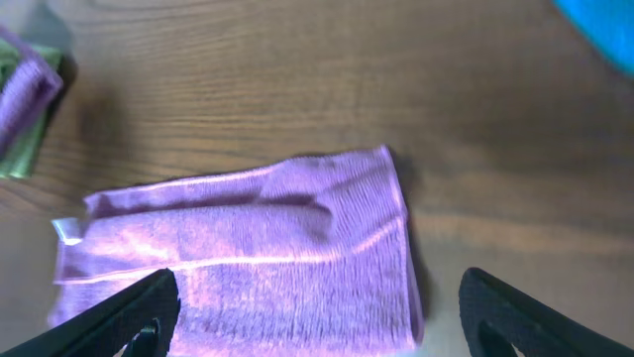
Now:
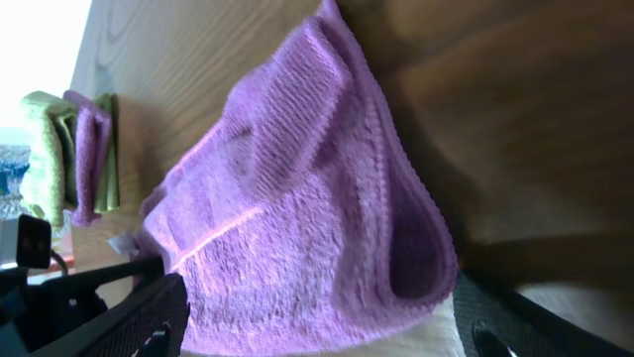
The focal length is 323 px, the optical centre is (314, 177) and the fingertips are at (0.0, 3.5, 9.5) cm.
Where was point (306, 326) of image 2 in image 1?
[336, 346]
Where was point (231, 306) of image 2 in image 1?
[229, 320]
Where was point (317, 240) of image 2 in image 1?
[341, 290]
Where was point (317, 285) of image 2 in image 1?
[343, 320]
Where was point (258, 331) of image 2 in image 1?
[273, 344]
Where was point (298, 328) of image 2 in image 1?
[326, 347]
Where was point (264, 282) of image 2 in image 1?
[276, 307]
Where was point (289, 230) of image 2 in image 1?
[313, 277]
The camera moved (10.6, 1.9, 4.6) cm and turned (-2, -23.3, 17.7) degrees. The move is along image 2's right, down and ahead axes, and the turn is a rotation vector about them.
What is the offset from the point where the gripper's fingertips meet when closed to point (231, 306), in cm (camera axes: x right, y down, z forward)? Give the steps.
Same point in image 1: (229, 320)
Lens distortion: small
Without the rotation = (229, 320) rotated by (2, 23.3, -17.7) degrees = (406, 306)
Parallax in x = 406 - 231 = 175 px
Pixels from centre = 406 - 314 = 92 px
Depth = (focal length × move right - pixels from centre × move ahead) / parallax = (323 × 10.6 - 92 × 4.6) / 175 = (3423.8 - 423.2) / 175 = 3000.6 / 175 = 17.1 cm
Right of the camera = (x - centre x) × depth / focal length = (231 - 314) × 17.1 / 323 = -4.4 cm
Down from the camera = (y - centre y) × depth / focal length = (306 - 177) × 17.1 / 323 = 6.8 cm
From the fingertips = (right, down, depth) - fingertips = (-4.4, 6.8, 17.1) - (0.0, 3.5, 9.5) = (-4.4, 3.3, 7.6) cm
If I closed now, would that point be between the fingertips? no
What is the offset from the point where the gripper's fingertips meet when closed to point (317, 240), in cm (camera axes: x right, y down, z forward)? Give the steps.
Same point in image 1: (341, 290)
Lens distortion: small
Without the rotation = (341, 290) rotated by (2, 23.3, -17.7) degrees = (522, 256)
Parallax in x = 522 - 317 = 205 px
Pixels from centre = 522 - 314 = 208 px
Depth = (focal length × move right - pixels from centre × move ahead) / parallax = (323 × 10.6 - 208 × 4.6) / 205 = (3423.8 - 956.8) / 205 = 2467 / 205 = 12.0 cm
Right of the camera = (x - centre x) × depth / focal length = (317 - 314) × 12.0 / 323 = 0.1 cm
Down from the camera = (y - centre y) × depth / focal length = (240 - 177) × 12.0 / 323 = 2.3 cm
From the fingertips = (right, down, depth) - fingertips = (0.1, 2.3, 12.0) - (0.0, 3.5, 9.5) = (0.1, -1.2, 2.5) cm
If I closed now, would that point be between the fingertips? no
